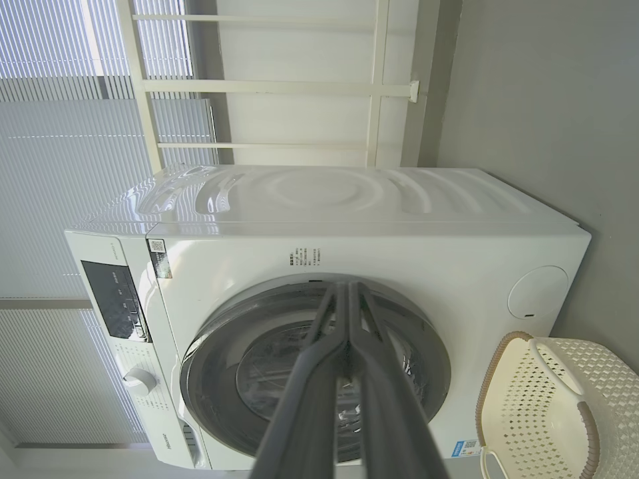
> Now determine: the spot at pixel (101, 97) or the spot at pixel (554, 261), which is farther from the camera?
Options: the spot at pixel (101, 97) | the spot at pixel (554, 261)
the spot at pixel (101, 97)
> I want to know how far the spot at pixel (154, 418) is from the camera.
Options: 59.4 cm | 268.9 cm | 27.9 cm | 126.4 cm
59.4 cm
> Where along the depth axis is the spot at pixel (561, 291), counting from the camera?
Options: 51.4 cm | 94.3 cm
51.4 cm
> Report the depth value at the spot at pixel (45, 85).
Options: 168.0 cm | 73.9 cm | 111.4 cm | 49.0 cm
111.4 cm
> I'd like the distance from the camera to the spot at pixel (496, 395).
Options: 33.1 cm | 56.1 cm
56.1 cm
